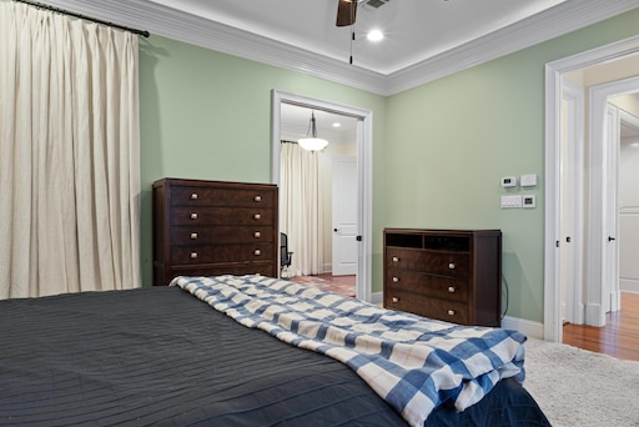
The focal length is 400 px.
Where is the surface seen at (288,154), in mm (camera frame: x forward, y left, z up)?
(7681, 573, 1127)

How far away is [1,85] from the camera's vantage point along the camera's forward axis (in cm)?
290

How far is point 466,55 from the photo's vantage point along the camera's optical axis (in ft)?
13.7

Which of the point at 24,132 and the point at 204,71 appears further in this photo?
the point at 204,71

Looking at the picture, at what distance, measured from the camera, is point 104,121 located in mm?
3287

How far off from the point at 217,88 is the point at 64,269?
6.76 feet

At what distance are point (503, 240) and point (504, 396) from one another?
3.10 m

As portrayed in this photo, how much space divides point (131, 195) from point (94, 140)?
19.4 inches

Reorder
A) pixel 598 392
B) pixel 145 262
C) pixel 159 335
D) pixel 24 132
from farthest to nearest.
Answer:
pixel 145 262 → pixel 24 132 → pixel 598 392 → pixel 159 335

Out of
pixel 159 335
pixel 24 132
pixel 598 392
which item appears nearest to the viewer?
pixel 159 335

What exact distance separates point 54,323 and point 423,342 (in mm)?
1240

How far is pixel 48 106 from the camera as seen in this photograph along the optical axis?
3.05m

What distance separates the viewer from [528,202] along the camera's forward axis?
359 cm

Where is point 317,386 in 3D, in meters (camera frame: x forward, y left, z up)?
(0.80, 0.00, -0.35)

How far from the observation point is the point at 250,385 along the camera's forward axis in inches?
31.1

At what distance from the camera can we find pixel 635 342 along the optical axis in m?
3.30

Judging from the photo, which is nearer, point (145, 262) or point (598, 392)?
point (598, 392)

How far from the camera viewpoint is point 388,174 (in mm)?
5193

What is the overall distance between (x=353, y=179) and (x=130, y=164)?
208 inches

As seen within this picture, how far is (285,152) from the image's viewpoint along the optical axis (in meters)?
7.61

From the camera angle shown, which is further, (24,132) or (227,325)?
(24,132)

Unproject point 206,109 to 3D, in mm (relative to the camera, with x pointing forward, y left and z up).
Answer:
(3842, 1060, 980)

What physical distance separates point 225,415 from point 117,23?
3.65 metres
